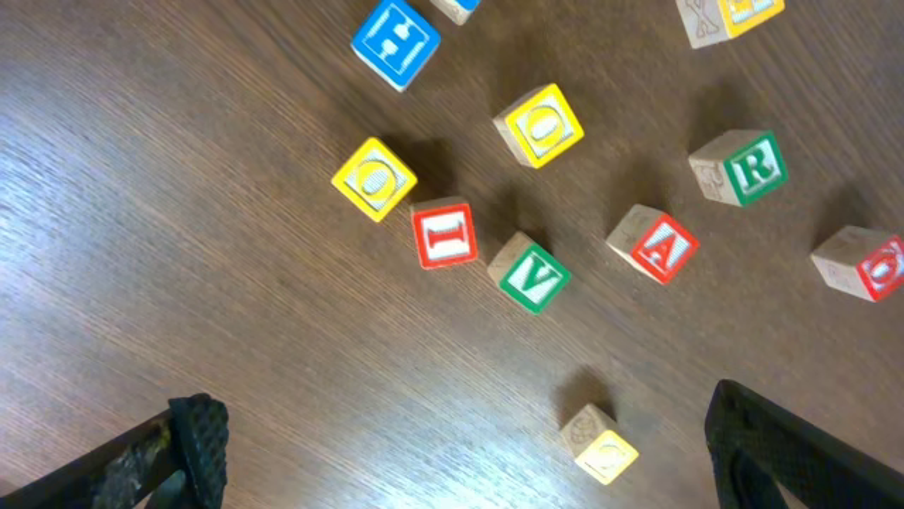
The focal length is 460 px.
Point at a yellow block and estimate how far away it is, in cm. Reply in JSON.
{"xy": [375, 178], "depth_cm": 22.2}
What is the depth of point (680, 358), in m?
0.30
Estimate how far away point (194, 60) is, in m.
0.23
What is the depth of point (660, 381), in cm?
30.7
